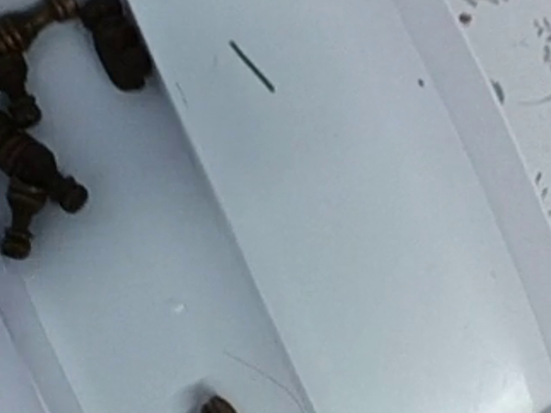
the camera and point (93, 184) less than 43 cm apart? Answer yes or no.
Yes
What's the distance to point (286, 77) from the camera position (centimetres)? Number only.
22
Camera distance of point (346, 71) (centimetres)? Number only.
22
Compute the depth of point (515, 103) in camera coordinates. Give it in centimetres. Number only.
23
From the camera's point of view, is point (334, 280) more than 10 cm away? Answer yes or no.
Yes
